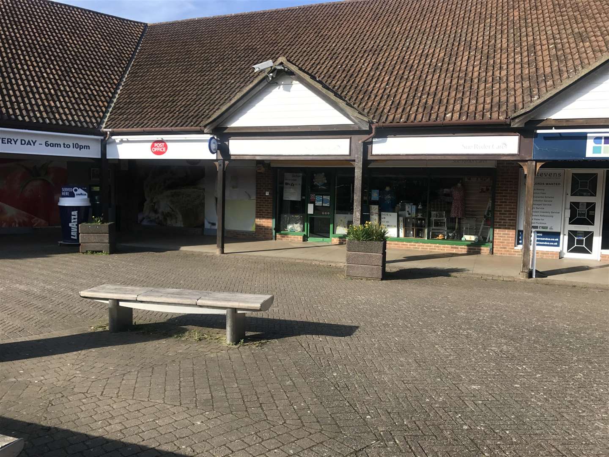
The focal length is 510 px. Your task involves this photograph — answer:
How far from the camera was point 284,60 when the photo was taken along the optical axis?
12.5m

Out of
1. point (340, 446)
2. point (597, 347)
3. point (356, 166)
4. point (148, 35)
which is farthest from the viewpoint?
point (148, 35)

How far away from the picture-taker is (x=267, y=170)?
54.3 ft

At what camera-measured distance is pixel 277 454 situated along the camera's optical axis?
3.67 meters

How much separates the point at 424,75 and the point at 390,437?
11.4 metres

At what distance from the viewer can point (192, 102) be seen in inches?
606

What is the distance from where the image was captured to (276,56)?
640 inches

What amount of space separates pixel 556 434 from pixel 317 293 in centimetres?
542

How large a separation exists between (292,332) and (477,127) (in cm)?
711

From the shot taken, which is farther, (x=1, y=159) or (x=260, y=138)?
(x=1, y=159)

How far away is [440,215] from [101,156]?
1026 cm

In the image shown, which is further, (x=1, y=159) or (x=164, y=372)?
(x=1, y=159)

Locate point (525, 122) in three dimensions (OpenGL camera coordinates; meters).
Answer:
(4.67, 2.24, -10.70)

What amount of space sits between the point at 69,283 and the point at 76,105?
26.2ft

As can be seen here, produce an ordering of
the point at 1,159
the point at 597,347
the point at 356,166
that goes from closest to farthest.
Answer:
the point at 597,347, the point at 356,166, the point at 1,159

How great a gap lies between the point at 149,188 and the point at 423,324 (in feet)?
44.6

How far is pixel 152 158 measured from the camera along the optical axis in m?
14.6

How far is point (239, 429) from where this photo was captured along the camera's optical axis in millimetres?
4020

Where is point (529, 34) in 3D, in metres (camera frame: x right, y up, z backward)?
(6.18, 5.33, -13.93)

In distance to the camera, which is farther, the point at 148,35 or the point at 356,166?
the point at 148,35

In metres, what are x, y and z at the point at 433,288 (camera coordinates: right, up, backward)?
(2.50, -1.17, -9.85)

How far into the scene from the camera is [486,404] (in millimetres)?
4555

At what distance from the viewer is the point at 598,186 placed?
13.2 m
